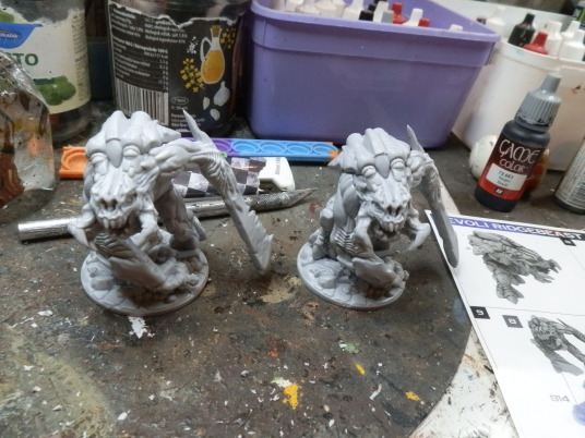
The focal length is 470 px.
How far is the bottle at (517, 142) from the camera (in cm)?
26.0
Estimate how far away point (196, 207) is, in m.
0.220
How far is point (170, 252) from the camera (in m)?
0.140
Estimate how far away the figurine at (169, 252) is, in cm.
17.0
